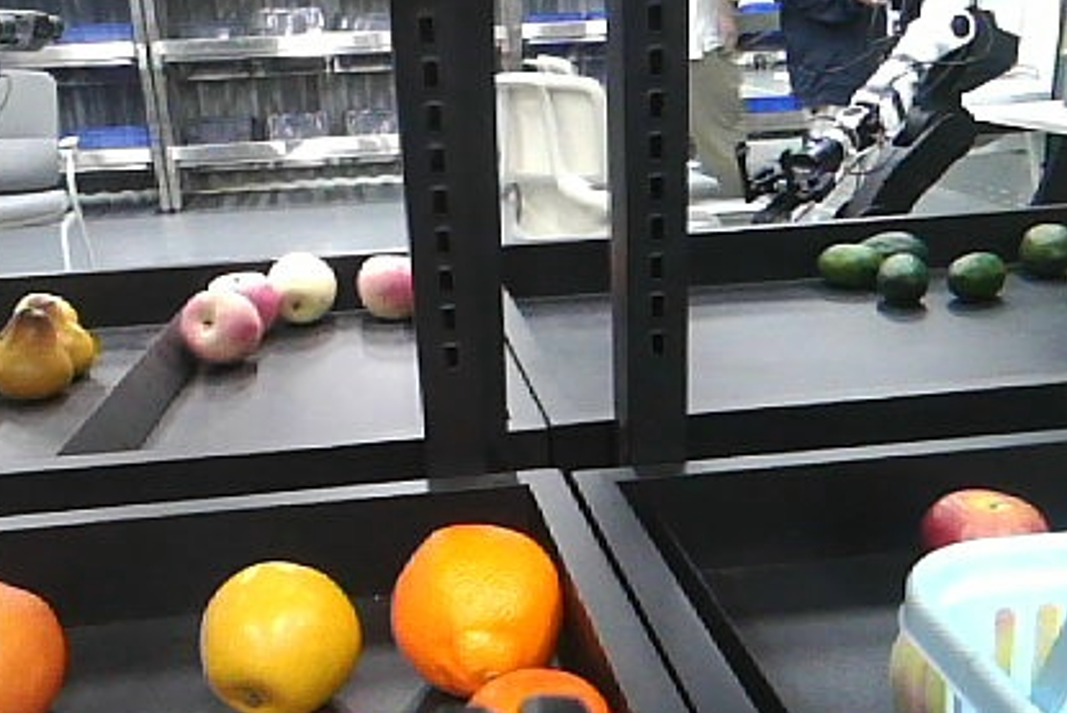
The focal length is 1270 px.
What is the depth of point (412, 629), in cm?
68.3
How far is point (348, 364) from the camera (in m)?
1.368
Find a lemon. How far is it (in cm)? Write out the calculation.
Position in the image: (276, 626)
Endpoints: (201, 642), (361, 642)
Apparent span = 361 − 201 = 160 px
Actual span ≈ 8.3 cm
Distance from the camera = focal length × actual span ÷ apparent span = 1270 × 8.3 ÷ 160 = 65.9 cm
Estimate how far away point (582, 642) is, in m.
0.662
